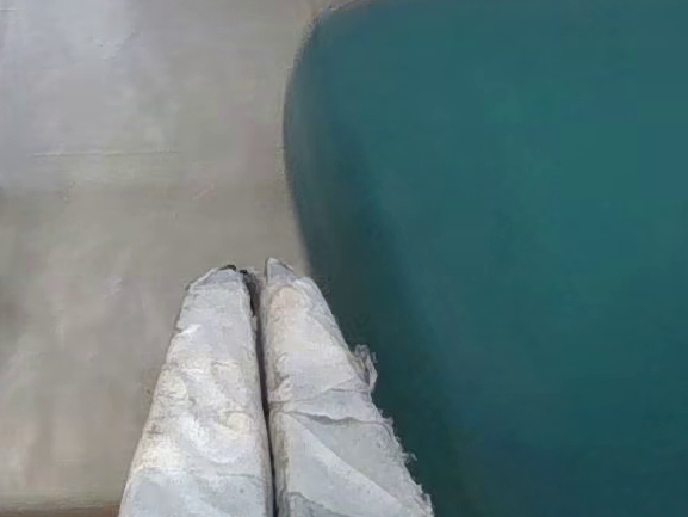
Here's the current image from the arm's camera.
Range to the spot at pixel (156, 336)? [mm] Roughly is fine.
around 976mm

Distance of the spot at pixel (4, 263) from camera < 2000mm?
yes

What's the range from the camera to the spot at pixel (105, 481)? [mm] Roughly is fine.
around 819mm

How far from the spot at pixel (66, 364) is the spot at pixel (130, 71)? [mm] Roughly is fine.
around 677mm

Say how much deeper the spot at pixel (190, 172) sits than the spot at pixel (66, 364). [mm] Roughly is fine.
around 298mm

